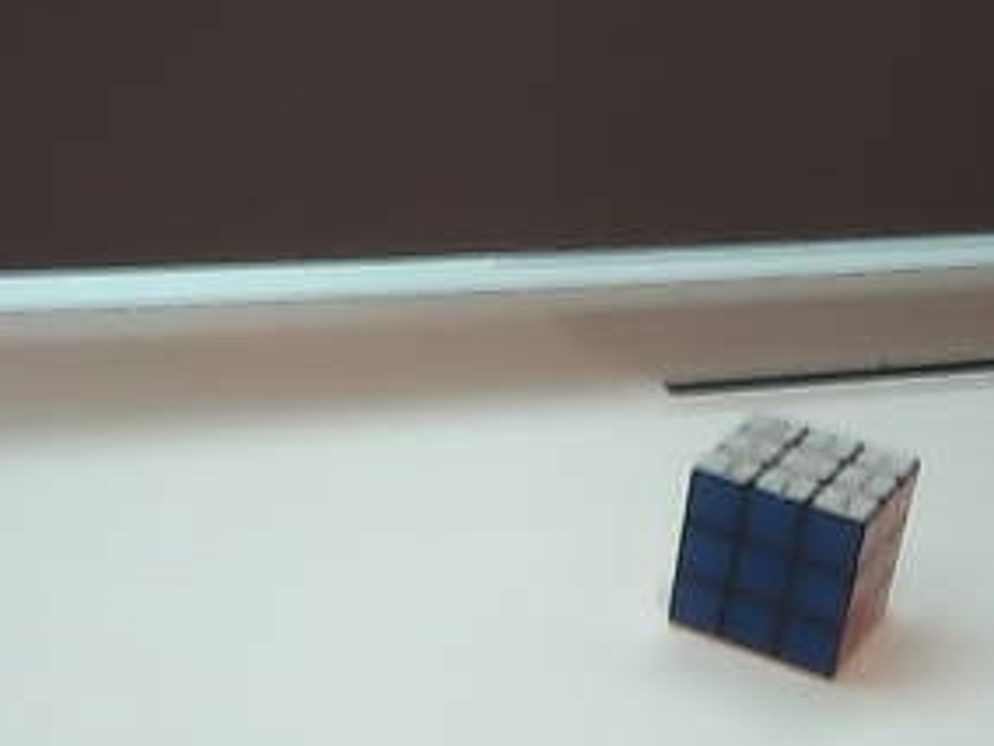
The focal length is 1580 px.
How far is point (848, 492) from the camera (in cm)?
48.6
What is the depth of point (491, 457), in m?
0.617
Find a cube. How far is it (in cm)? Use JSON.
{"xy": [796, 513], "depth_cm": 48.1}
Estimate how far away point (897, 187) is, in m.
0.842
